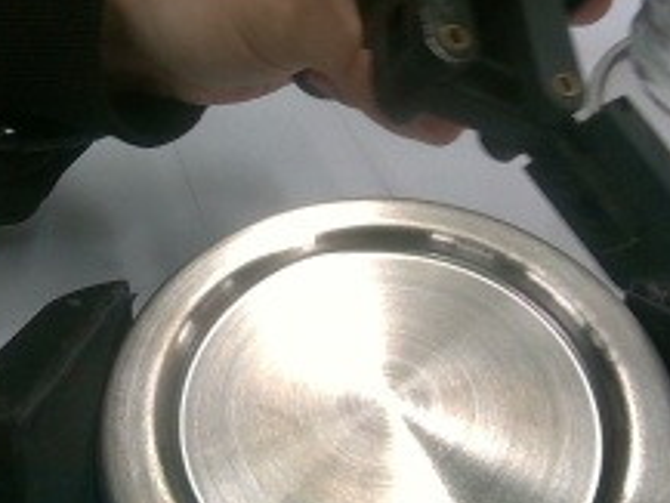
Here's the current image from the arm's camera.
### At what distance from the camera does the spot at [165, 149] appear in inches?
14.4 in.

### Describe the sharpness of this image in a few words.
Soft and slightly blurry.

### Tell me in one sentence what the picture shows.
The picture shows a round brushed-metal object close to the camera, with a hand holding a black device above it.

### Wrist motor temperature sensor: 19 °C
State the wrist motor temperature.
The wrist motor temperature is 19 °C.

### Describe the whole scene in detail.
A round, shiny metal object with a raised rim and a brushed circular surface fills the lower part of the view, with dark gripper parts at the left and right edges. Above it, a hand coming out of a dark sleeve holds a black device with brass-coloured screws or fittings. The background is a pale grey surface with faint lines.

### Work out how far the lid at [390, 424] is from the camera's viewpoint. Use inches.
2.9 in.

